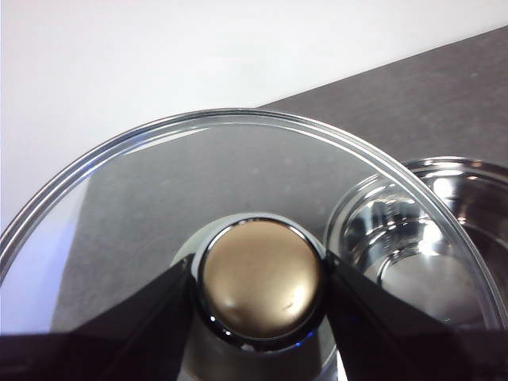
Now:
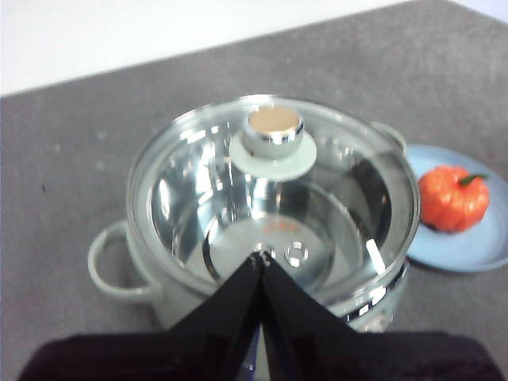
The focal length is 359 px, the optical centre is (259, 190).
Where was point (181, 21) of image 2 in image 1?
[361, 46]
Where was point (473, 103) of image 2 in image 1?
out of view
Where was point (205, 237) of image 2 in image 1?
[379, 274]
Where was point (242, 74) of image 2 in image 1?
[420, 94]
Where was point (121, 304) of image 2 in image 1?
hidden
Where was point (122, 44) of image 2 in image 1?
[307, 75]
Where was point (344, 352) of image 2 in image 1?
on the gripper
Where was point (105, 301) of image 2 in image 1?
hidden
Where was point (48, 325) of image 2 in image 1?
hidden
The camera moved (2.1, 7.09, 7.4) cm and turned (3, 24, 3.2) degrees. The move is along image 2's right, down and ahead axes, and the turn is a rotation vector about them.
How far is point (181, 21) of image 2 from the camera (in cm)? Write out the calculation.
Same point in image 1: (361, 46)
Lens distortion: small
With the camera's turn undone = (361, 46) rotated by (-3, -24, -3.2) degrees = (200, 70)
Parallax in y = 70 - 21 = 49 px
Pixels from centre = 70 - 190 = -120 px
Depth = (focal length * move down - pixels from centre * move ahead) / parallax = (359 * 7.09 - (-120) * 7.4) / 49 = (2545.31 - (-888)) / 49 = 3433.31 / 49 = 70.1 cm
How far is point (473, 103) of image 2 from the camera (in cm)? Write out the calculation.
Same point in image 1: out of view, so can't triangulate
Depth by eye ≈ 63.3 cm
